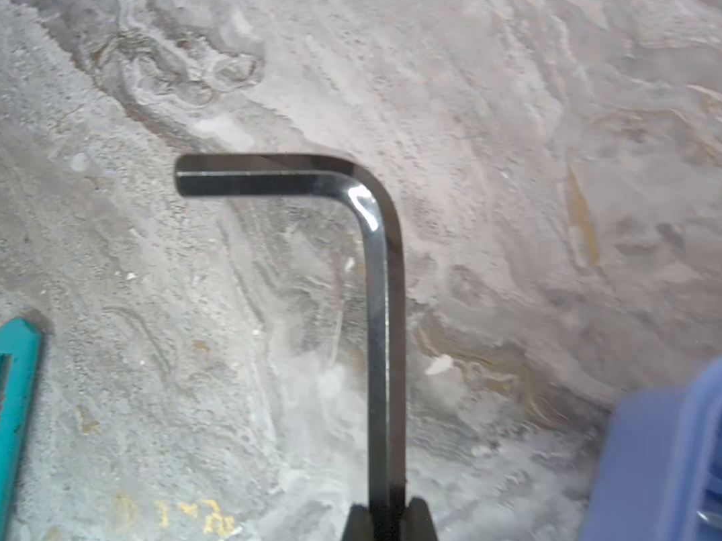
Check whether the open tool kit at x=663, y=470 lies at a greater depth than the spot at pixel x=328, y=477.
no

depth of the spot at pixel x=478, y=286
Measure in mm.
214 millimetres

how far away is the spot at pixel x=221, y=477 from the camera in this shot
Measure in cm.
20.6 centimetres

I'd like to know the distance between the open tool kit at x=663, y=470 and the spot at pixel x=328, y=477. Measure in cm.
13.0 centimetres

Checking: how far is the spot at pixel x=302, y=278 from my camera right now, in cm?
22.3 centimetres

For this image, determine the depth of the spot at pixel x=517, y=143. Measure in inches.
9.0 inches

